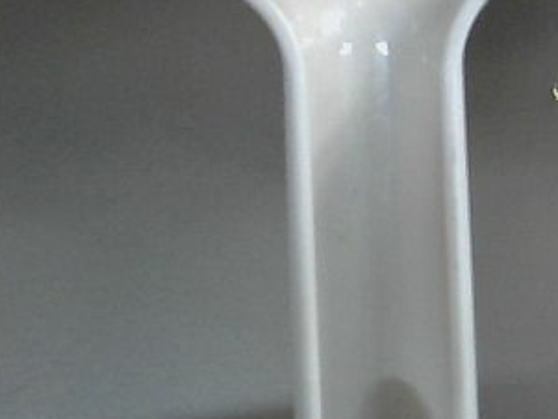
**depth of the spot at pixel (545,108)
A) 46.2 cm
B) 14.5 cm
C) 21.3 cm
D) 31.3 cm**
C

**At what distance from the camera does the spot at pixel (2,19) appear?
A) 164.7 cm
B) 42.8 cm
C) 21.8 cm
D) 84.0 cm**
C

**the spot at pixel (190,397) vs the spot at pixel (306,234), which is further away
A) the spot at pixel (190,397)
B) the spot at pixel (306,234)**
A

